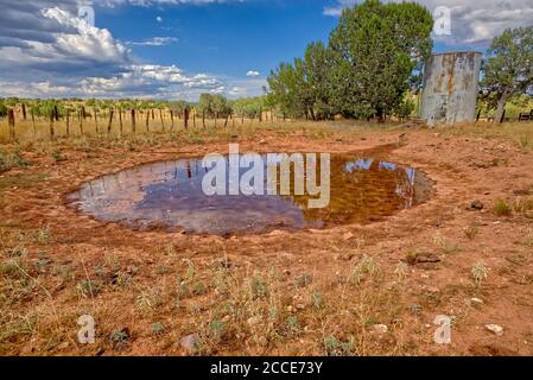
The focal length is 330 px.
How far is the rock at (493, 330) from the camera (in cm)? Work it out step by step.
Endpoints: (485, 324), (502, 333)
Actual size: about 18.0 cm
Size in pixels = sqrt((502 - 485)^2 + (333 - 324)^2) = 19 px
Depth = focal length * actual size / size in pixels = 330 * 18.0 / 19 = 312.6 cm
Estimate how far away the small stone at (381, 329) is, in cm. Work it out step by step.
Endpoints: (372, 329), (388, 329)
Actual size: about 14.6 cm
Size in pixels = 388 - 372 = 16 px
Depth = focal length * actual size / size in pixels = 330 * 14.6 / 16 = 301.1 cm
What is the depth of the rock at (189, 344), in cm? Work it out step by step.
Endpoints: (192, 333), (192, 354)
Actual size: about 18.9 cm
Size in pixels = 354 - 333 = 21 px
Depth = focal length * actual size / size in pixels = 330 * 18.9 / 21 = 297.0 cm
